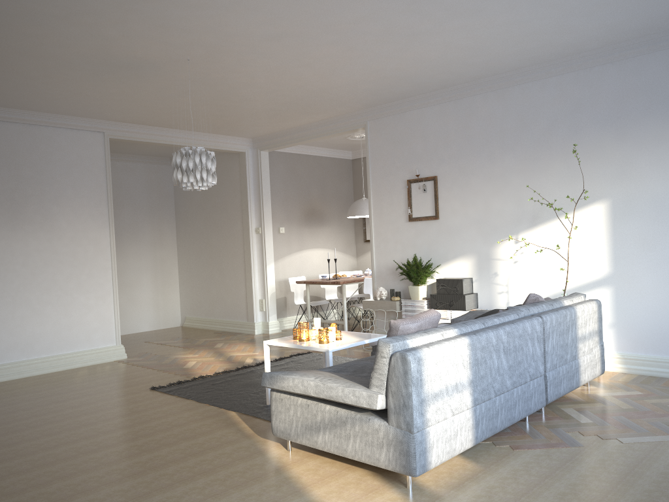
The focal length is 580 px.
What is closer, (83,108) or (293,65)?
(293,65)

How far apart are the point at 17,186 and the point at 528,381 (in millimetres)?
5382

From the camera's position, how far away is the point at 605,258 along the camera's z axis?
200 inches

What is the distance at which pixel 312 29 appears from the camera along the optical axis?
418 centimetres

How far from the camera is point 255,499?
2838mm

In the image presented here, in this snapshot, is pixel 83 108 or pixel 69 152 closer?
pixel 83 108

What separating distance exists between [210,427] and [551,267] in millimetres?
3391

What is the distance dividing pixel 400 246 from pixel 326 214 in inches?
118

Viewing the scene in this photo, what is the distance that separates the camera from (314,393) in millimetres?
3142

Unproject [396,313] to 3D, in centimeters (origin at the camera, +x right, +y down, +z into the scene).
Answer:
(72, 62, 671)

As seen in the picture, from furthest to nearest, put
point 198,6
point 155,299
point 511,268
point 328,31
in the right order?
1. point 155,299
2. point 511,268
3. point 328,31
4. point 198,6

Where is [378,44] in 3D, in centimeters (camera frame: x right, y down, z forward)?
(35, -170, 456)

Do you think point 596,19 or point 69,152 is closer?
point 596,19

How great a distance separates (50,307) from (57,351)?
0.49 m

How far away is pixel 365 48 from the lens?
466 centimetres

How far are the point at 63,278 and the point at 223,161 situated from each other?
10.2 feet

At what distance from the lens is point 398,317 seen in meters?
6.69

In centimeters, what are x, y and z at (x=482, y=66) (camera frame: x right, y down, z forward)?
(136, -177, 531)

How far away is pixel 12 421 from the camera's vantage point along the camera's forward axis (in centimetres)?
441

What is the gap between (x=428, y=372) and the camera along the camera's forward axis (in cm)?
285

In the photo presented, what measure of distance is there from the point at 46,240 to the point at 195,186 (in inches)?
103

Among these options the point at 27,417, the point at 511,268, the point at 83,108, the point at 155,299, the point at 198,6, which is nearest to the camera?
the point at 198,6

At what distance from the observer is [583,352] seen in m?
4.30
